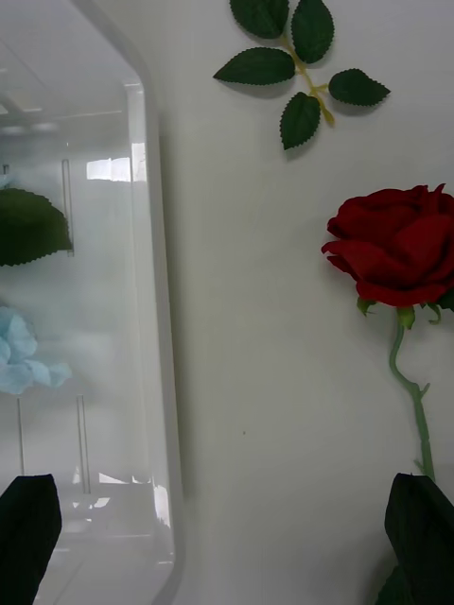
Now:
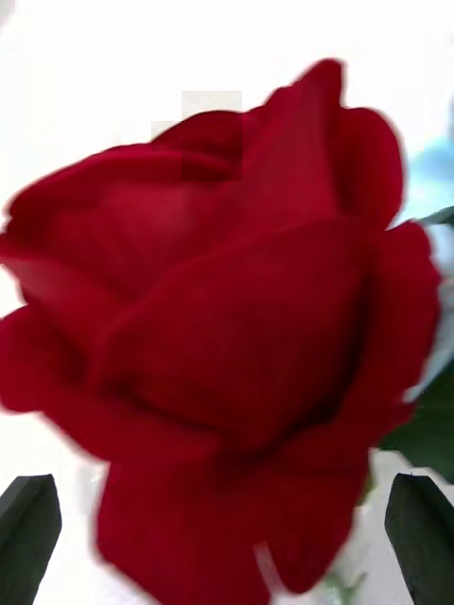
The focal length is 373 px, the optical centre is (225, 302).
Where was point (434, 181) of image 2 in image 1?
out of view
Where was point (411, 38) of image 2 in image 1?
out of view
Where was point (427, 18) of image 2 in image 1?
out of view
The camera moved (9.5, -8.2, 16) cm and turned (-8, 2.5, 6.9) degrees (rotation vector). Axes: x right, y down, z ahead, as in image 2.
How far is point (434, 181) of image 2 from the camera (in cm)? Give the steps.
In image 1: out of view, so can't triangulate
Estimated depth ≈ 10.6 cm
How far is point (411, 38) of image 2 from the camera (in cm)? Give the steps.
In image 1: out of view, so can't triangulate
Estimated depth ≈ 10.1 cm
